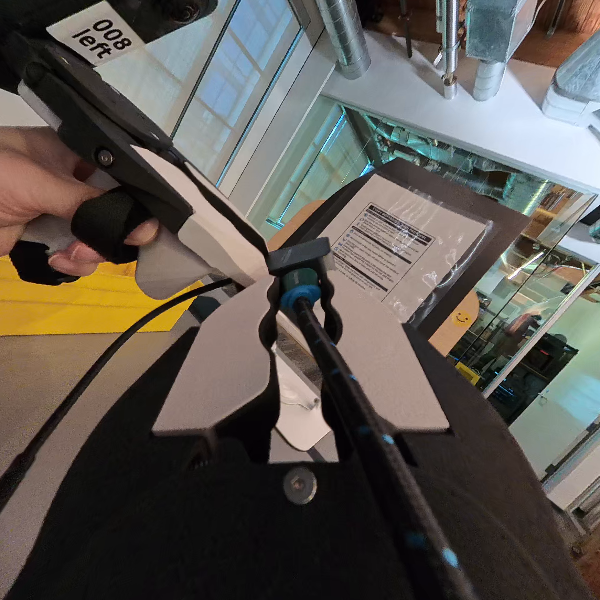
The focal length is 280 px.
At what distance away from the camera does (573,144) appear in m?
2.071

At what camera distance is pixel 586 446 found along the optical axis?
2.898 m

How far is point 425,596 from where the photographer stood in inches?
1.56

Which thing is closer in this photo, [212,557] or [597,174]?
[212,557]

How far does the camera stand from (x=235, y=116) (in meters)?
3.080

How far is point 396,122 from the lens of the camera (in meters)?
2.815

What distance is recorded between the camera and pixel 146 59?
226.1 cm

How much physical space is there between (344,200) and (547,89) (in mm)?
2994

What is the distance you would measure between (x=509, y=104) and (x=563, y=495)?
12.799 feet

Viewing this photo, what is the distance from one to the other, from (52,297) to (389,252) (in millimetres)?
441

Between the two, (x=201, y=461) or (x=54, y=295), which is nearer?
(x=201, y=461)

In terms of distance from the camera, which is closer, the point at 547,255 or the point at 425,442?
the point at 425,442

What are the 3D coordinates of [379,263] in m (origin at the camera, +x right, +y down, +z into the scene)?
(0.127, -0.059, 0.436)

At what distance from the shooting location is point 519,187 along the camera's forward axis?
128.73 inches

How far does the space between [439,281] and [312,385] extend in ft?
1.157

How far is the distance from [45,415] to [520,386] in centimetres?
619.5

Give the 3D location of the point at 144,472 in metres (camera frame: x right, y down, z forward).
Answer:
(-0.031, 0.034, 0.057)

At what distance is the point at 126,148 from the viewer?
0.372 ft

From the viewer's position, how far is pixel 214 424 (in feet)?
0.215

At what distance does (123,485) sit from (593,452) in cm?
440.0

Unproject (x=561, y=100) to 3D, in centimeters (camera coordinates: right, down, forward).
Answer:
(192.7, -147.2, 196.3)

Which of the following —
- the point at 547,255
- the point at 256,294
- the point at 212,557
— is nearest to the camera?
the point at 212,557

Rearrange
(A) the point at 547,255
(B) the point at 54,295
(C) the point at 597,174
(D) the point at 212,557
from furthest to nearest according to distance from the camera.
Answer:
(A) the point at 547,255 → (C) the point at 597,174 → (B) the point at 54,295 → (D) the point at 212,557
